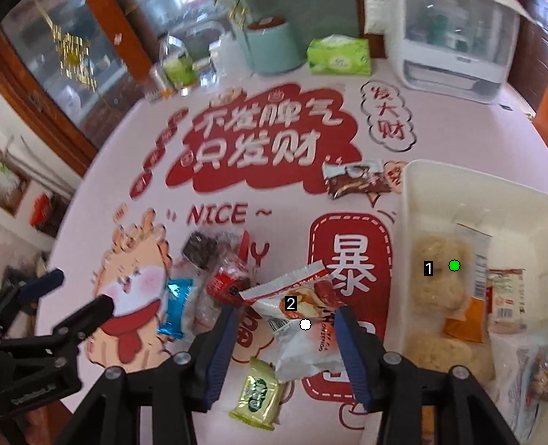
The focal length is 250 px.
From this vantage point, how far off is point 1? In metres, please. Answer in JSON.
{"result_m": 0.183}

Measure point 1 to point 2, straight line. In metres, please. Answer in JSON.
{"result_m": 0.155}

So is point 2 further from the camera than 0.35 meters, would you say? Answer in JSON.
{"result": false}

